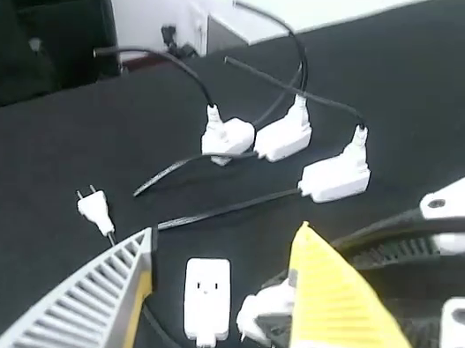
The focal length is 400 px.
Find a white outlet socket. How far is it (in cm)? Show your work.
Location: (206, 299)
Edge pixels: (207, 258), (207, 347)
Span in pixels = 347 − 258 = 89 px
Actual span ≈ 5.6 cm
Distance = focal length × actual span ÷ span in pixels = 400 × 5.6 ÷ 89 = 25.2 cm
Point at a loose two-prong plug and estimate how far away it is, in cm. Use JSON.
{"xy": [93, 209], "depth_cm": 33.2}
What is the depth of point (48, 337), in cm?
8.3
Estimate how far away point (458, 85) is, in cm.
44.5
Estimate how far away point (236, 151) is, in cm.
37.5
